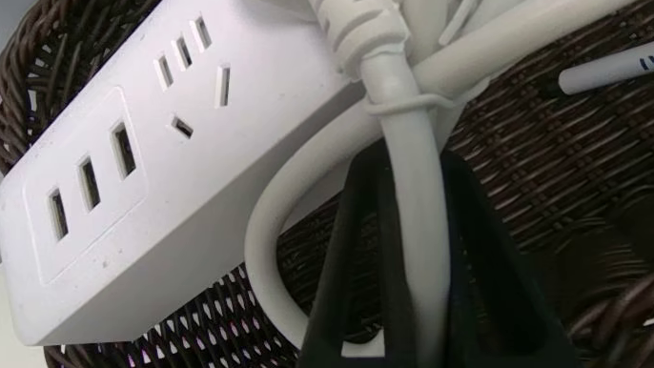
### Give me the range from the camera to the point at x=554, y=215.
8.6 inches

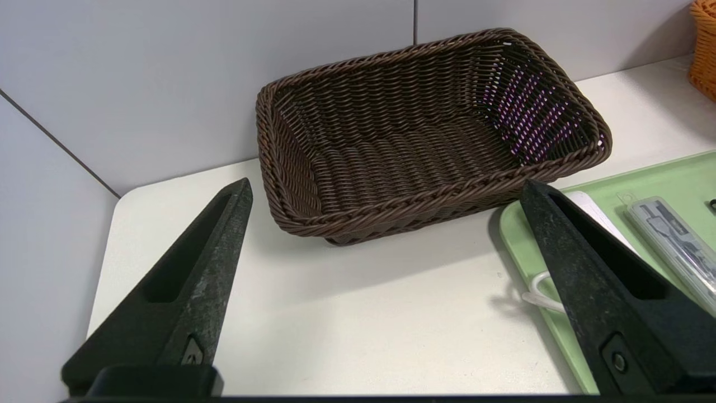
### Give me the range from the camera to the point at x=483, y=227.
14.7 inches

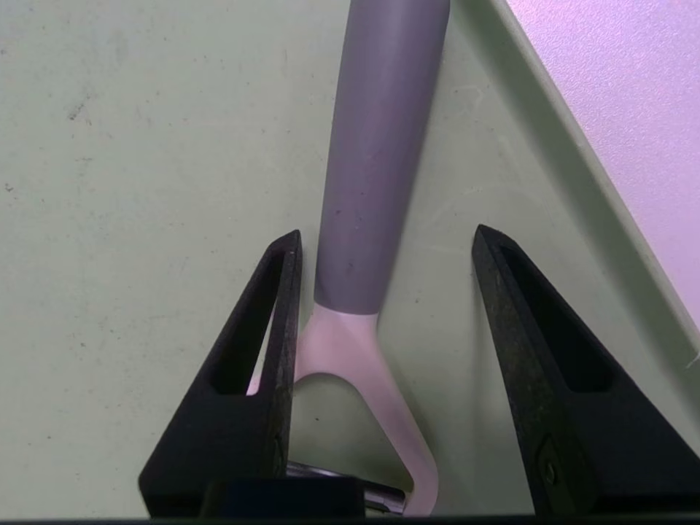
### Give me the range from the camera to the point at x=577, y=221.
5.4 inches

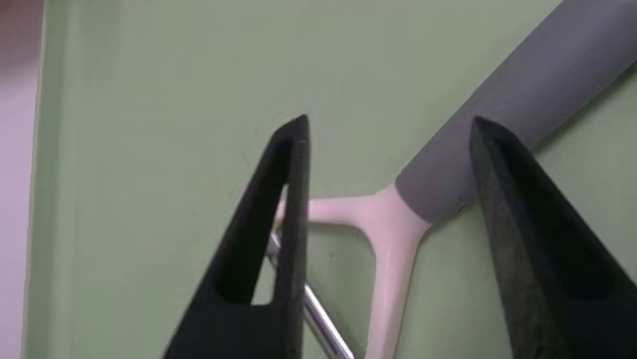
### Give me the range from the camera to the point at x=435, y=262.
6.4 inches

